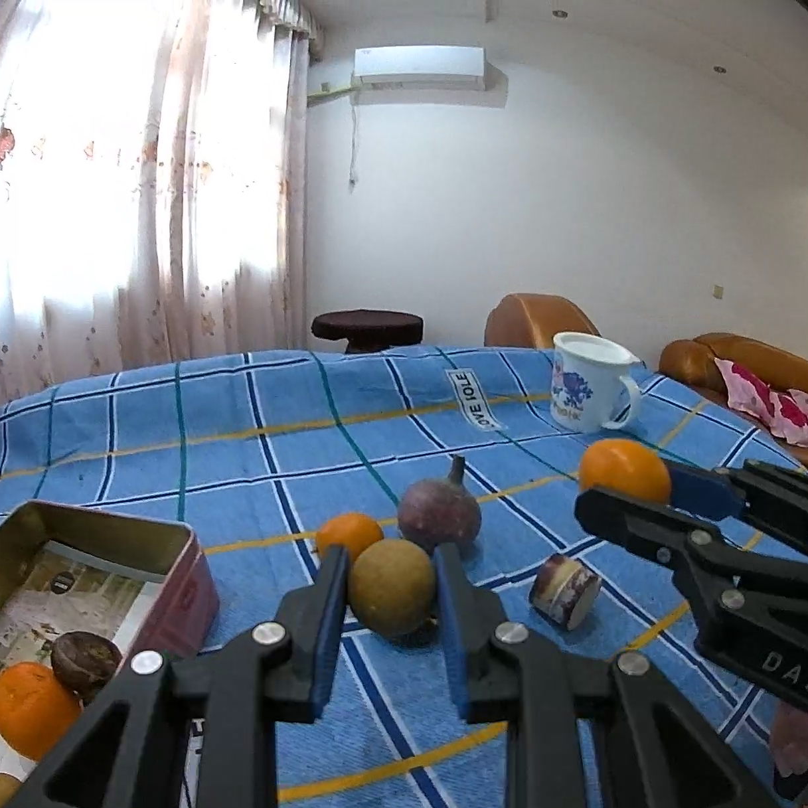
Is the yellow-green fruit located at (393,576) found to the left or right of the white patterned cup in this wrist-cam image? Left.
Would a robot that picked up the yellow-green fruit located at (393,576) and carried it to the white patterned cup need to move it farther from the camera or closer to the camera? Farther.
If the robot picked up the yellow-green fruit located at (393,576) and carried it over to the white patterned cup, would it move up or down in the image? Up.
The gripper's maximum opening is 11 mm. Is the yellow-green fruit located at (393,576) narrow enough to go between the fingers? No.
